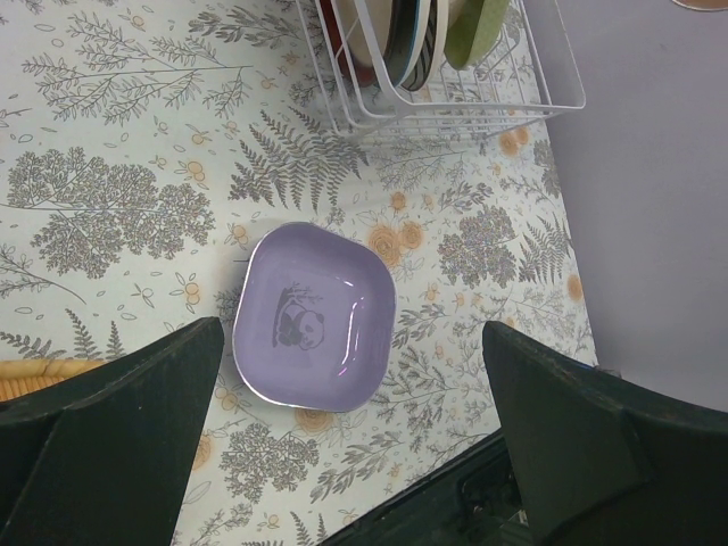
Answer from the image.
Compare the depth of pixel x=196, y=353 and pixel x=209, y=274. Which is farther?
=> Pixel x=209, y=274, I'd say.
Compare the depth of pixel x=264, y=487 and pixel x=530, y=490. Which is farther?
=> Pixel x=264, y=487, I'd say.
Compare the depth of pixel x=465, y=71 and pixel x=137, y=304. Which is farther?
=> Pixel x=465, y=71, I'd say.
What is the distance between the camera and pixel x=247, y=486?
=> Roughly 34.4 centimeters from the viewpoint.
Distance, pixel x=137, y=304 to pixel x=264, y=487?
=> Roughly 17.3 centimeters in a straight line.
